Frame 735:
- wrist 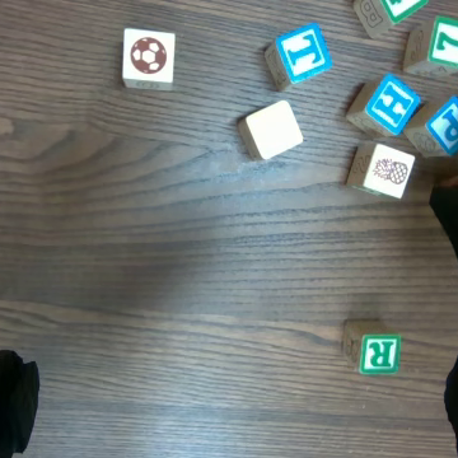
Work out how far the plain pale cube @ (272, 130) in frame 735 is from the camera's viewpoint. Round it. about 26 centimetres
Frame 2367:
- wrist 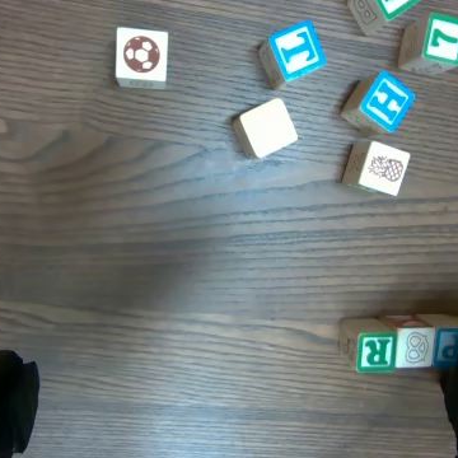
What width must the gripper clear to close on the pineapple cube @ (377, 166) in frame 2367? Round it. about 4 centimetres
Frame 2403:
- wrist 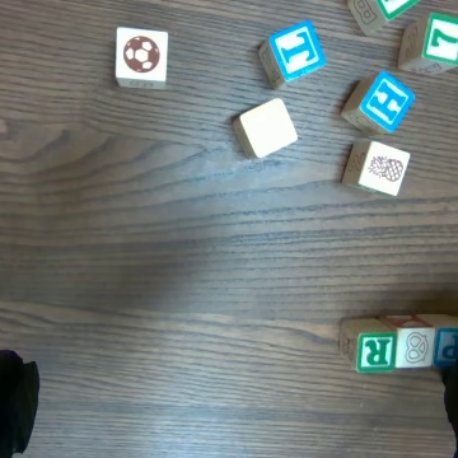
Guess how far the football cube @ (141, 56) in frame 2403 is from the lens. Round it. about 25 centimetres
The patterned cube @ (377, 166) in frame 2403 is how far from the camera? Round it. about 28 centimetres
